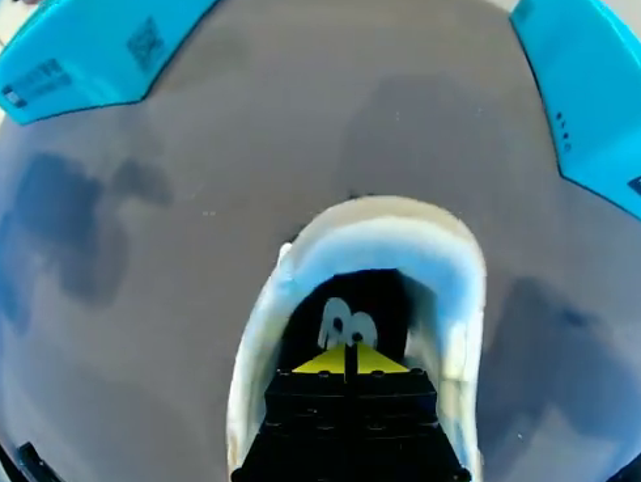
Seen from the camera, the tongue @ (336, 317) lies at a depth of 5 inches.
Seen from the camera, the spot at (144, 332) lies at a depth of 6 inches.
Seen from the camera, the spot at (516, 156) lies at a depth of 7 inches.
